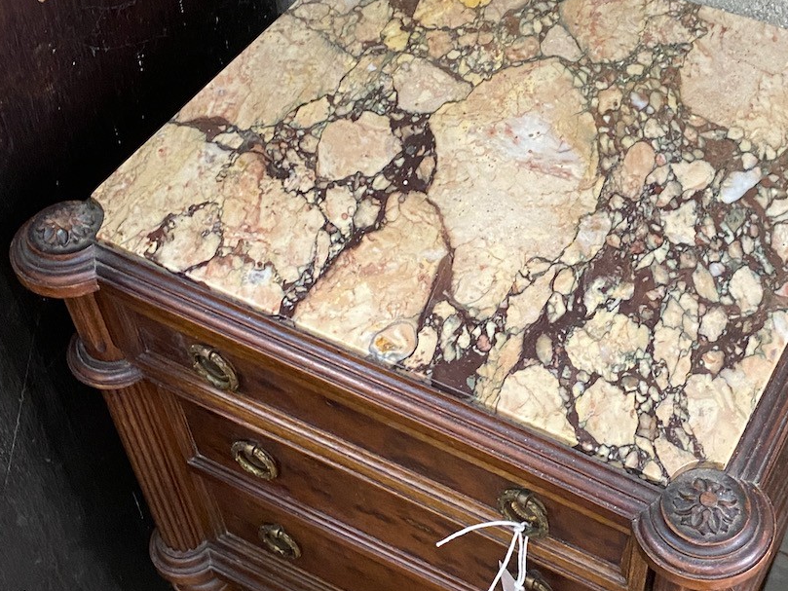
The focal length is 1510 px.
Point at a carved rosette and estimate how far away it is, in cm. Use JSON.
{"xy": [706, 528], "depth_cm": 70.1}
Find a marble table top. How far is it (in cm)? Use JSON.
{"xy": [521, 188], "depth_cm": 84.5}
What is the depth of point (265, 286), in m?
0.80
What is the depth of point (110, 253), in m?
0.82
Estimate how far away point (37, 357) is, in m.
0.98
